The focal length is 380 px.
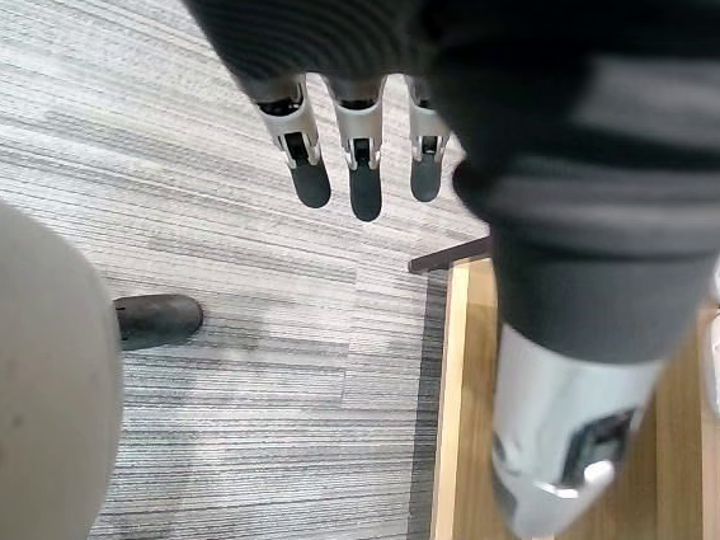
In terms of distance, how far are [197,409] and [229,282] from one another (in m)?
0.17

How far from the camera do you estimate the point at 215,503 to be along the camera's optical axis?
0.52 m

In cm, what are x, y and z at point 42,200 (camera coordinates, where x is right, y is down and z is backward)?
(-37.8, -8.4, -48.1)

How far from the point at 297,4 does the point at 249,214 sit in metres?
0.54

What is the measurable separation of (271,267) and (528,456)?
533mm

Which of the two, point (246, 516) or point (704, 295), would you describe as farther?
point (246, 516)

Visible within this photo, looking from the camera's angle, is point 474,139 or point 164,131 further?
point 164,131

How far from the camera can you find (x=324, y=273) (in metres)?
0.62

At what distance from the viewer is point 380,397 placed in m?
0.63

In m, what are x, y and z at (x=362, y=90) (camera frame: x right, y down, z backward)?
(0.001, -0.042, -0.091)

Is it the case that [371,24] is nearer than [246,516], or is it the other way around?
[371,24]

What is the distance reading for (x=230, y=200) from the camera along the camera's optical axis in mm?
570

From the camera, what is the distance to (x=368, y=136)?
13.9 cm

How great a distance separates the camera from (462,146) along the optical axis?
0.07 meters

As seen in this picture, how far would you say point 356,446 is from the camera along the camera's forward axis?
1.990 ft

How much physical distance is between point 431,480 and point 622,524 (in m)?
0.34

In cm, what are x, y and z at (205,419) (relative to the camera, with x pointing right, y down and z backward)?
(-20.5, 19.9, -52.6)

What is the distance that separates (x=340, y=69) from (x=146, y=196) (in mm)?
530

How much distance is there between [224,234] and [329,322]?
0.20m

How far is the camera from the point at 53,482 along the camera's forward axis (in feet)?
0.48

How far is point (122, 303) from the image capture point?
0.46 m
